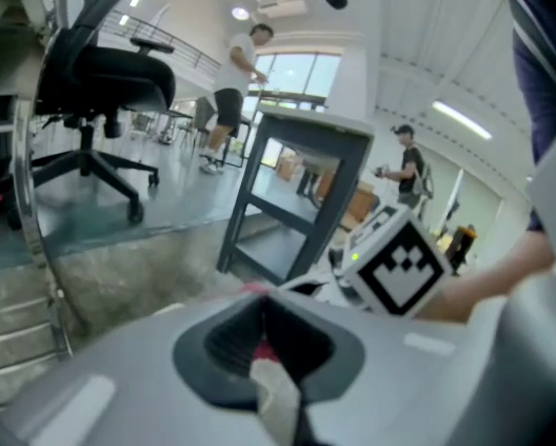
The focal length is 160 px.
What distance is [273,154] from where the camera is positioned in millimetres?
4333

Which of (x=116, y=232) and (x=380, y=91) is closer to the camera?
(x=116, y=232)

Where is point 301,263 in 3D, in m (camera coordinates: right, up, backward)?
(0.083, -0.139, -0.543)

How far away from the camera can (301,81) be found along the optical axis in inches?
140.63

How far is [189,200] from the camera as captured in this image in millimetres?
644

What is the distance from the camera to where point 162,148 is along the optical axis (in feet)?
6.029

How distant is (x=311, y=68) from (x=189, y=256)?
550.7cm

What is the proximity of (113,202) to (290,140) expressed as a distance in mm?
650

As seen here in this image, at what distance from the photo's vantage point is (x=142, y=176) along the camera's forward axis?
0.670 meters

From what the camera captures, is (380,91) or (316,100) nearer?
(380,91)

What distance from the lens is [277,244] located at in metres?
0.844

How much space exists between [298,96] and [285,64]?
52.49 inches

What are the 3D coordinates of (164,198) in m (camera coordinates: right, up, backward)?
(-0.478, 0.098, -0.566)

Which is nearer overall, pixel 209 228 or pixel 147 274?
pixel 147 274

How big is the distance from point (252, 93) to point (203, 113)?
4.034 m

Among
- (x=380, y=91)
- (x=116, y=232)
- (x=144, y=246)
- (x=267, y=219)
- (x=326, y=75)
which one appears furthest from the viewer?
(x=326, y=75)

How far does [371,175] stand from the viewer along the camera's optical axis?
330.5cm

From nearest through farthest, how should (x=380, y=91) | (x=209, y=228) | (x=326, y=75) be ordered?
(x=209, y=228) < (x=380, y=91) < (x=326, y=75)

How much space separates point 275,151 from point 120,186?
445.0cm

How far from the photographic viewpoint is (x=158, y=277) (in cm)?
44.9

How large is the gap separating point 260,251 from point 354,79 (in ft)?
15.106

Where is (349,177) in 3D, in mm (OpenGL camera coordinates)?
(203, 125, -423)

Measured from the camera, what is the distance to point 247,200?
0.590m
